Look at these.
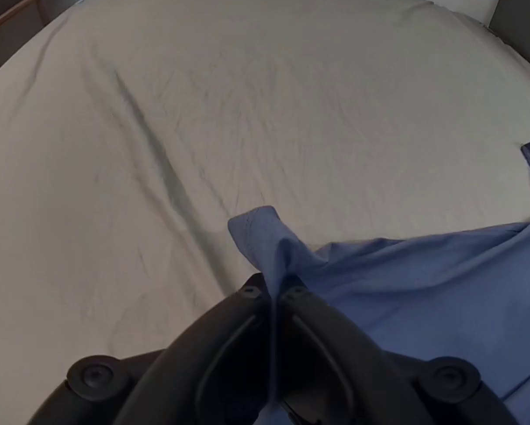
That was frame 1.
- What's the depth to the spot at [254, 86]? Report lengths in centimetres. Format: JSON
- {"answer_cm": 28.3}
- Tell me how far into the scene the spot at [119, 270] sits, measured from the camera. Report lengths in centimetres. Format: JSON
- {"answer_cm": 18.0}
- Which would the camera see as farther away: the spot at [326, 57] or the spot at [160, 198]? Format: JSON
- {"answer": "spot at [326, 57]"}
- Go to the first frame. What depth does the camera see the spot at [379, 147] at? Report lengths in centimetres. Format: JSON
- {"answer_cm": 25.1}
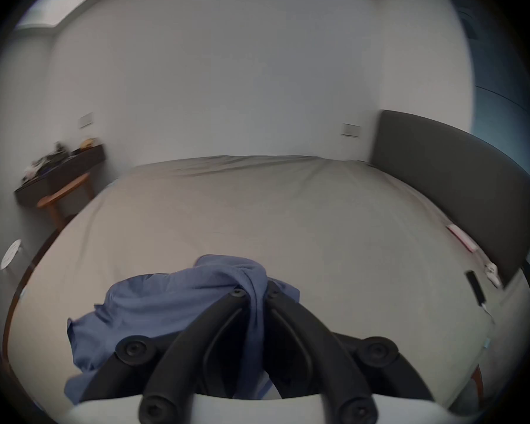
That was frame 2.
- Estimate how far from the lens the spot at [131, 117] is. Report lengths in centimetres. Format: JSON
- {"answer_cm": 80.4}
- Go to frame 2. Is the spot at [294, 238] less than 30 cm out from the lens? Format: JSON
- {"answer": false}
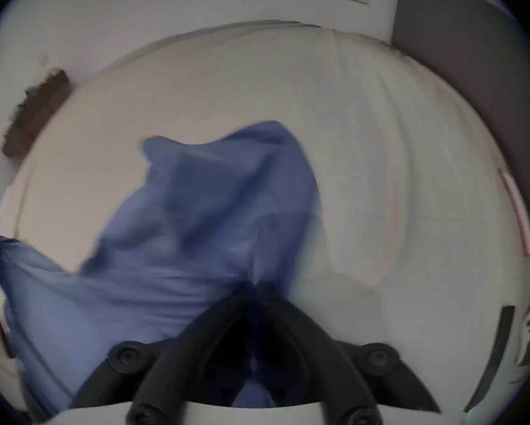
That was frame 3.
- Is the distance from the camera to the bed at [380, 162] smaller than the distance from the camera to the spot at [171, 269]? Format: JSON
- {"answer": false}
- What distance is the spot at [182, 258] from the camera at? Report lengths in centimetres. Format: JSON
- {"answer_cm": 12.4}
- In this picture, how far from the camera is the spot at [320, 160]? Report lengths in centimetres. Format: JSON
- {"answer_cm": 15.0}
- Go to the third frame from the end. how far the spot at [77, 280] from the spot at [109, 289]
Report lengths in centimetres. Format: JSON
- {"answer_cm": 3.5}
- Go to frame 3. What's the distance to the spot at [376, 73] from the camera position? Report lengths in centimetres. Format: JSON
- {"answer_cm": 25.7}
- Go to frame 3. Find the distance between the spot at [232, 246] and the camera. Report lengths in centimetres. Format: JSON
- {"answer_cm": 12.5}
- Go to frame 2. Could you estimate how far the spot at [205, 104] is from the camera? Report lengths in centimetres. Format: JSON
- {"answer_cm": 89.6}
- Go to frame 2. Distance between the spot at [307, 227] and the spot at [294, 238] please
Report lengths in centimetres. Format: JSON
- {"answer_cm": 7.2}
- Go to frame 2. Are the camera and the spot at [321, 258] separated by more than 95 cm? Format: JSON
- {"answer": false}
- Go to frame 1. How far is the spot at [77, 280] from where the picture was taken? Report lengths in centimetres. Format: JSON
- {"answer_cm": 17.2}
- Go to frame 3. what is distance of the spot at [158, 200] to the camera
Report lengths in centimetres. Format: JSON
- {"answer_cm": 13.7}
